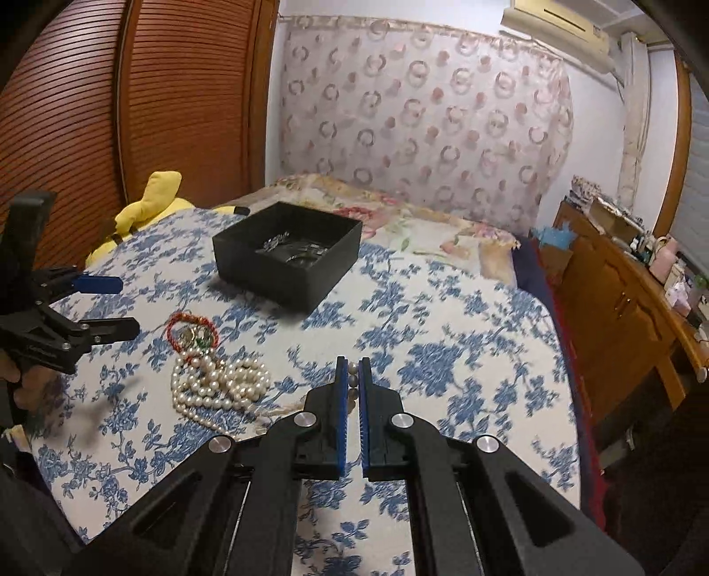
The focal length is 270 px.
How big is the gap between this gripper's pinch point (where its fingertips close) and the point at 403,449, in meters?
0.063

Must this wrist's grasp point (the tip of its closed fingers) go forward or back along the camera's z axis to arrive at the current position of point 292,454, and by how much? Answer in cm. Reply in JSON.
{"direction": "back", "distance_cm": 6.5}

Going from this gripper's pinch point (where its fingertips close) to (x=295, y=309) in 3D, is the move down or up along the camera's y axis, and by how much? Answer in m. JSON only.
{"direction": "up", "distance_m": 0.026}

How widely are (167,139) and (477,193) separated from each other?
1.995 m

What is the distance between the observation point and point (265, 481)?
0.166 ft

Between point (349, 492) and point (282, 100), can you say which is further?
point (282, 100)

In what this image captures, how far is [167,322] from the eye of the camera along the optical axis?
23.6cm

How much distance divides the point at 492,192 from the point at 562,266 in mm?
770

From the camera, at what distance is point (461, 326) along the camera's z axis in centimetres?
27.8

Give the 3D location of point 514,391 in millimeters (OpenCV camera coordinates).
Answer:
(152, 87, 215)

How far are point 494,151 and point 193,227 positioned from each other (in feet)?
6.578

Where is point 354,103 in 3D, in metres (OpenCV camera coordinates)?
(0.012, -1.491, 1.702)

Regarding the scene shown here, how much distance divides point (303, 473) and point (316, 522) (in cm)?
10.8

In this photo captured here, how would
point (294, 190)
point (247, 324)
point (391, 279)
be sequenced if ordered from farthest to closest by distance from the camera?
point (294, 190), point (391, 279), point (247, 324)

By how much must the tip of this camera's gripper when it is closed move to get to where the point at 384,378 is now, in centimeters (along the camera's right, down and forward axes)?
(2.5, 3.0, 9.2)

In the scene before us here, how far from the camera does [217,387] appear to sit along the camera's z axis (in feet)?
0.608

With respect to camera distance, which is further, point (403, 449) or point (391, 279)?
point (391, 279)

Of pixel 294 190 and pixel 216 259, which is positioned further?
pixel 294 190

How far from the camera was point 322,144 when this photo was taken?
1967mm

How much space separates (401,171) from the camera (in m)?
1.930

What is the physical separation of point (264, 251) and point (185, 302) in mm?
118

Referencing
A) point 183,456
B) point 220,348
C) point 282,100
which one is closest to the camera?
point 183,456

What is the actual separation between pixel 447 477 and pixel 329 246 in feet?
1.073

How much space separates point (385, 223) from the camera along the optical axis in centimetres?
117.3

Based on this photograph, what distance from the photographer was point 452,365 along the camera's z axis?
23.6 cm

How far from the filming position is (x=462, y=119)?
1.543 m

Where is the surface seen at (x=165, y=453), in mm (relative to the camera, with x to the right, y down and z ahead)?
(-136, 112, 139)
